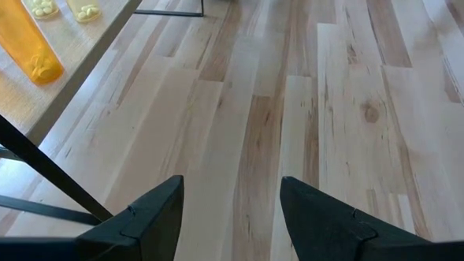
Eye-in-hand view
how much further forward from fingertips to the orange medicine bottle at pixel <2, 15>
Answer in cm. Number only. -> 6.2
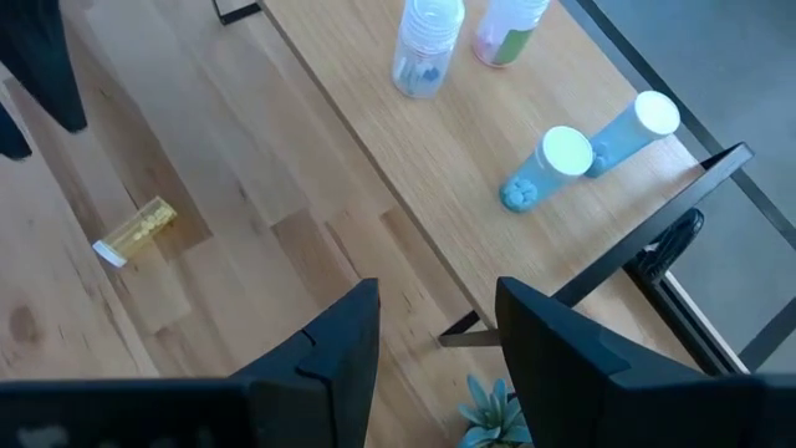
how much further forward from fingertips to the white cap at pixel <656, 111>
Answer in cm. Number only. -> 12.6
